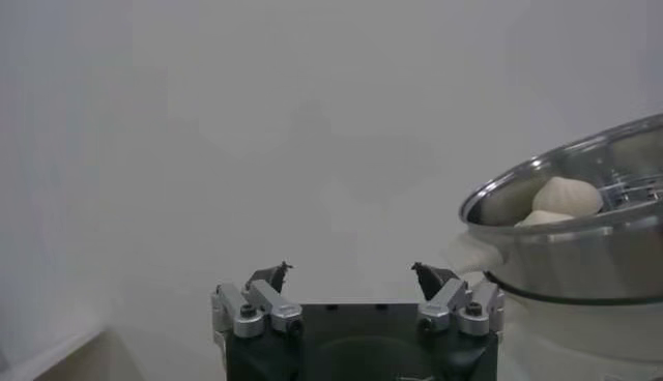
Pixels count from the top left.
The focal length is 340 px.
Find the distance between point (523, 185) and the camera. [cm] 45.4cm.
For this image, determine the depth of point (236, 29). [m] 0.558m.
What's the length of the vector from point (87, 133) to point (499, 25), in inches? 28.6in.
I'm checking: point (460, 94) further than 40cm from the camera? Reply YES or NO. YES.
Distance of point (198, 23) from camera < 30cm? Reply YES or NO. NO.
